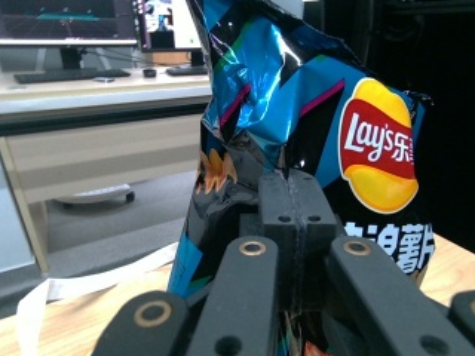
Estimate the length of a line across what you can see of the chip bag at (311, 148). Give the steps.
Real size ≈ 9.4 cm
Endpoints: (201, 148), (413, 148)
Apparent size = 413 - 201 = 212 px
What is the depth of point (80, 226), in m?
1.63
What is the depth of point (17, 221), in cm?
118.2
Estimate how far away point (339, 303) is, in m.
0.07
